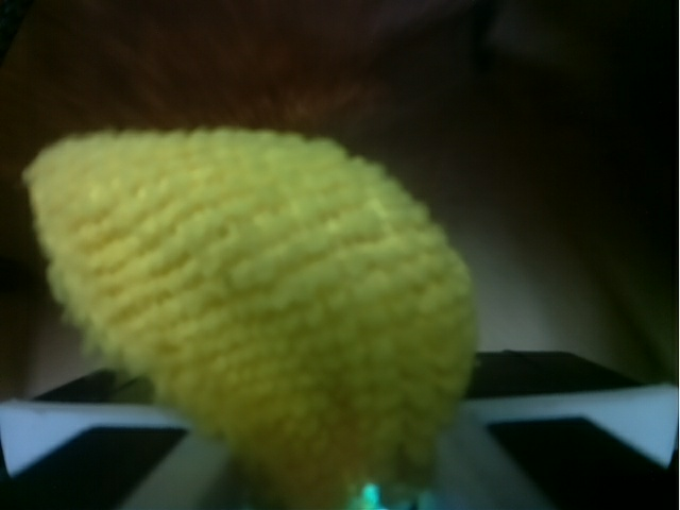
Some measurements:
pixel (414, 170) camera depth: 9.6 cm
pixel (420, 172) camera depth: 9.5 cm
